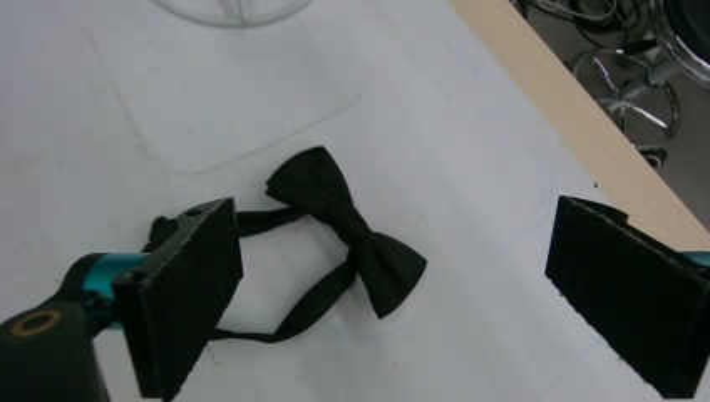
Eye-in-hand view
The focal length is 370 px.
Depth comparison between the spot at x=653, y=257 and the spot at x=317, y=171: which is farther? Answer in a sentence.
Between the spot at x=653, y=257 and the spot at x=317, y=171, the one lying at greater depth is the spot at x=317, y=171.
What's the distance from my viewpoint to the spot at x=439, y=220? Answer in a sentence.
The depth of the spot at x=439, y=220 is 8.7 inches.
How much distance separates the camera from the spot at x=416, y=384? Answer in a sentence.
Judging by eye, the spot at x=416, y=384 is 7.4 inches from the camera.
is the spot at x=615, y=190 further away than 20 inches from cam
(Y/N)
N
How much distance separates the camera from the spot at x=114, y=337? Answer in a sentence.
In camera coordinates, the spot at x=114, y=337 has a depth of 6.9 inches.
